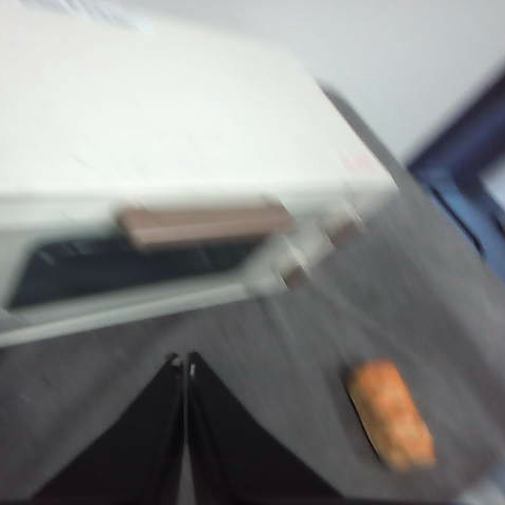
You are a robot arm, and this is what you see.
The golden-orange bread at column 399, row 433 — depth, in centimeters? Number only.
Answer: 47.1
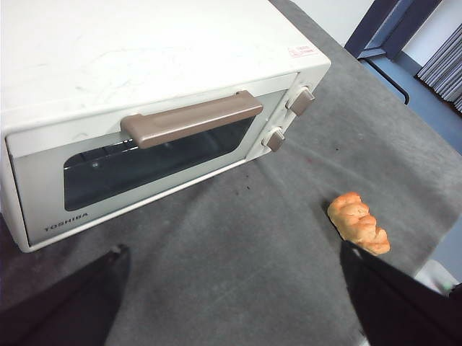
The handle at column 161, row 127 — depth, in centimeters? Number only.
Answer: 25.1
